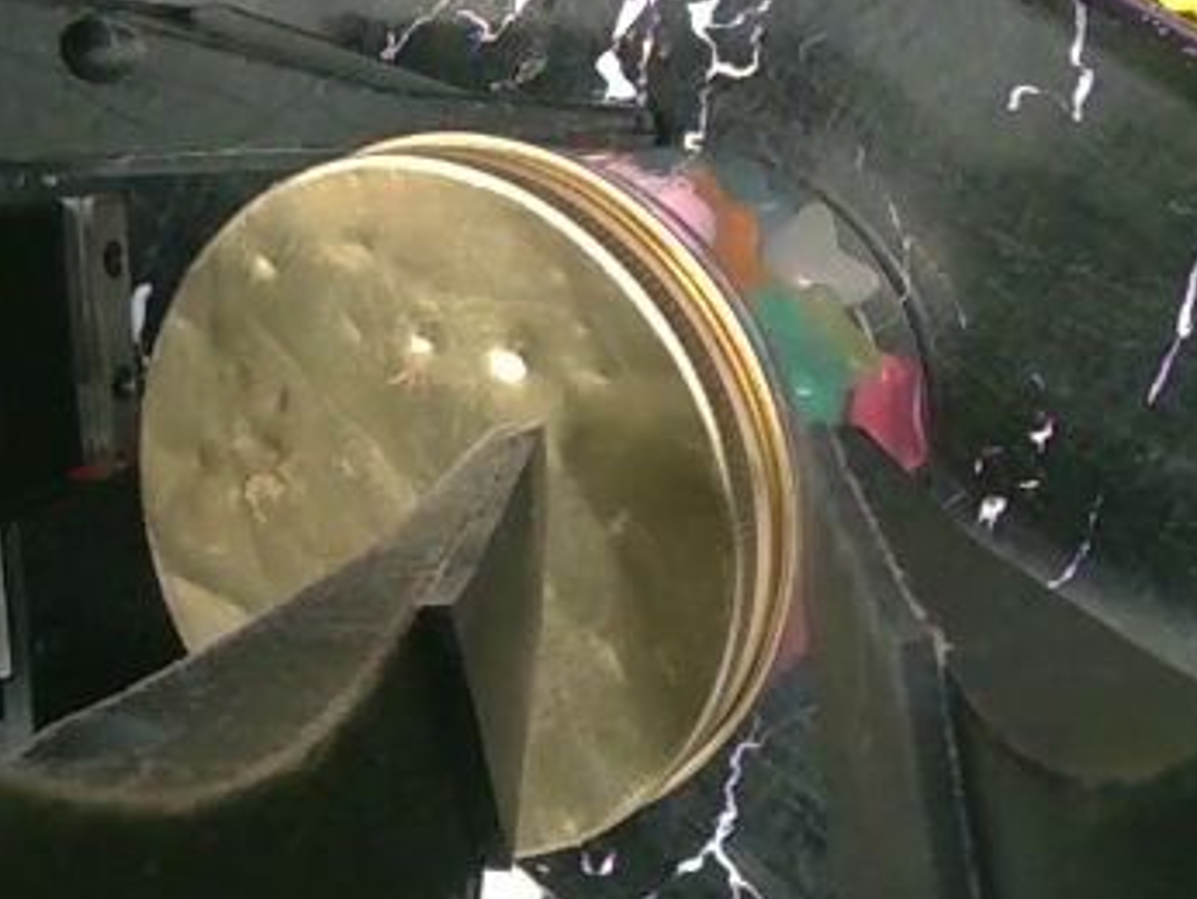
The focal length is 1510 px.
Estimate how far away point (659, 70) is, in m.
0.227
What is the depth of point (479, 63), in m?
0.240
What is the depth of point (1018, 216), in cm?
20.6
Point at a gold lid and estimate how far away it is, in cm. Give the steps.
Position in the image: (437, 295)
Opposite edges: (188, 279), (774, 647)
Size in the image = √((774 - 188)² + (647 - 279)²) = 692 px
True size ≈ 7.9 cm
Depth = focal length × true size / size in the image = 1510 × 7.9 / 692 = 17.2 cm
